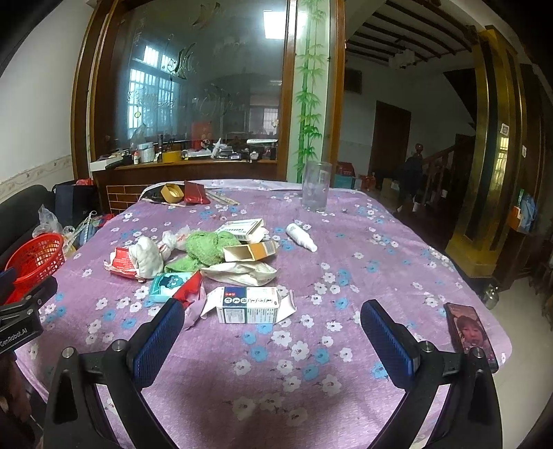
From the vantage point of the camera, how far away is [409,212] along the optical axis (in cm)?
273.0

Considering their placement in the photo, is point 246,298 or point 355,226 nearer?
point 246,298

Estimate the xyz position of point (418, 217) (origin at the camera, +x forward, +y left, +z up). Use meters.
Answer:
(2.550, -2.107, 0.306)

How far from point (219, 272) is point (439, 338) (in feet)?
1.158

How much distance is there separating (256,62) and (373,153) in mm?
3893

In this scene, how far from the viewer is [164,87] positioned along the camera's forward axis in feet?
2.966

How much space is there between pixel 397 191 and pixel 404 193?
0.738ft

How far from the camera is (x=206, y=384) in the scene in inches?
6.77

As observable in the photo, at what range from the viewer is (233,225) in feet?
1.456

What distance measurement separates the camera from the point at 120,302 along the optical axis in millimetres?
252

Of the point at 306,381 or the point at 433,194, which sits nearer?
the point at 306,381

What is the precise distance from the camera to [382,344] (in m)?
0.078

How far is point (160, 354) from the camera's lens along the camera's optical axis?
0.073 meters

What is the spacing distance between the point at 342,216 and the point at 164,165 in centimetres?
88.1

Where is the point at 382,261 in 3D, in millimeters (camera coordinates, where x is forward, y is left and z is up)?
(402, -230, -49)

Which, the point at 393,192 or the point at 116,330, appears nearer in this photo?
the point at 116,330

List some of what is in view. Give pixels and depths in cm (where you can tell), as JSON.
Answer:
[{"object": "glass mug", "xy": [317, 189]}, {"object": "teal tissue pack", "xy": [169, 285], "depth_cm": 27.3}, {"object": "green fuzzy cloth", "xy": [204, 247], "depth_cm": 32.4}, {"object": "orange open carton", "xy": [250, 252], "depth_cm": 28.8}, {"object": "small white bottle", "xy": [300, 236], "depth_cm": 44.6}, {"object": "blue-and-white box", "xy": [249, 306], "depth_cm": 24.2}]

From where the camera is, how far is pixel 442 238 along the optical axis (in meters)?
1.939
